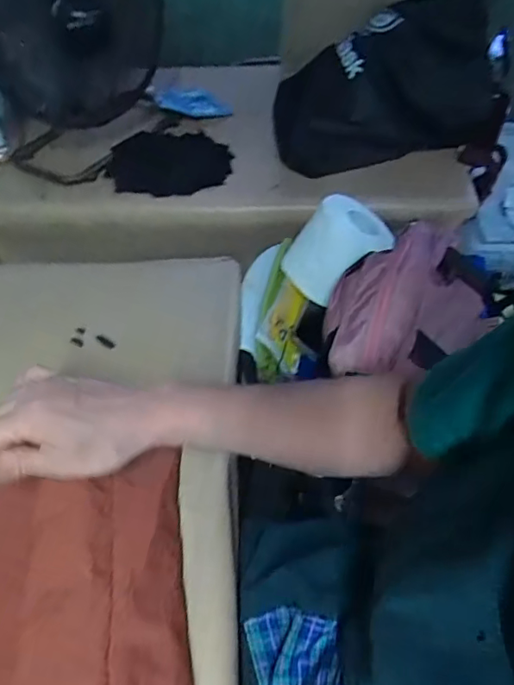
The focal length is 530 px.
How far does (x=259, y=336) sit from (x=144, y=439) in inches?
11.70

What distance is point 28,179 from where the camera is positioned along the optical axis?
84.1cm

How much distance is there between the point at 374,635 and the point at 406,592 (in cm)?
3.0

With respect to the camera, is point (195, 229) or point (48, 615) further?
point (195, 229)

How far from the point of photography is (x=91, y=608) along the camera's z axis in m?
0.328

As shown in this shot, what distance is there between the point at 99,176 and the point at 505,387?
0.721m

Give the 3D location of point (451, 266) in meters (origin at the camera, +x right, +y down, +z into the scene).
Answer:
(0.221, -0.086, 0.616)

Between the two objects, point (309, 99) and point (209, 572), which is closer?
point (209, 572)

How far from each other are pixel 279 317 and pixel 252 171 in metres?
0.289

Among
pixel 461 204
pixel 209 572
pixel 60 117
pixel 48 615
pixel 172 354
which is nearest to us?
pixel 48 615

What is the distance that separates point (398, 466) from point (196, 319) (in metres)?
0.305

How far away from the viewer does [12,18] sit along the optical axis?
2.861ft

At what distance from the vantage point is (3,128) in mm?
857

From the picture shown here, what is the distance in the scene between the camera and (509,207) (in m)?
0.905

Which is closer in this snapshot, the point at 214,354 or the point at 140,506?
the point at 140,506

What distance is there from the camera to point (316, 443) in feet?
1.361

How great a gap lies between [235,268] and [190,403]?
31.7 cm

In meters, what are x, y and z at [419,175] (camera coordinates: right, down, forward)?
(0.264, -0.270, 0.888)

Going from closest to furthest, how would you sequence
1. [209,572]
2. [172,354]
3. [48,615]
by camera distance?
[48,615] < [209,572] < [172,354]

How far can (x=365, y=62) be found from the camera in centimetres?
77.8

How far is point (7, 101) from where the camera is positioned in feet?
2.681

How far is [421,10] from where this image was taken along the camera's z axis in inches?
31.41

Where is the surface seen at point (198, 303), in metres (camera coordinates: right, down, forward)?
(-0.070, -0.046, 0.641)
